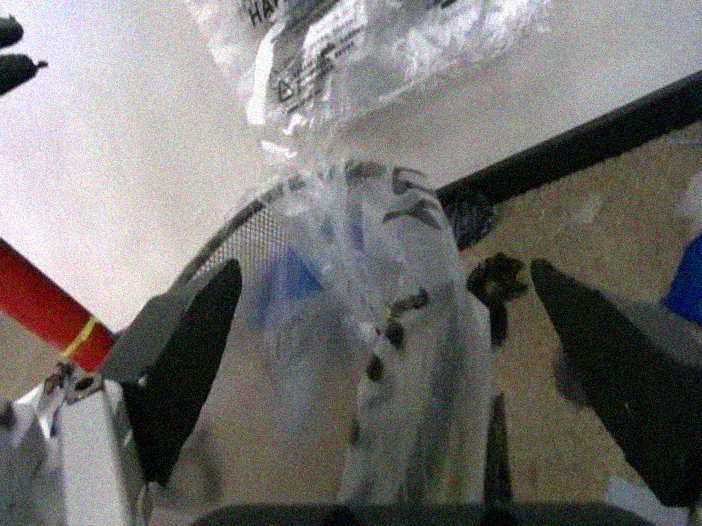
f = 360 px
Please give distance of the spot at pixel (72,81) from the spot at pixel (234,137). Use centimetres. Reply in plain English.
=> Somewhere around 22 cm.
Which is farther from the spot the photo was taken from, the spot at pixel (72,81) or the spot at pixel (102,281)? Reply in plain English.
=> The farther one is the spot at pixel (102,281).
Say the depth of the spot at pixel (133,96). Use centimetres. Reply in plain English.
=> I'd say 49 cm.
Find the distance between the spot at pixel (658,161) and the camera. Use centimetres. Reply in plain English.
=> The camera is 43 cm from the spot at pixel (658,161).
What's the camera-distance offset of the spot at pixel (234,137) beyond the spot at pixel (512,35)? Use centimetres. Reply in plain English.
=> By about 18 cm.
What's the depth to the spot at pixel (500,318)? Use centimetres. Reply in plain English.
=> The camera is 43 cm from the spot at pixel (500,318).
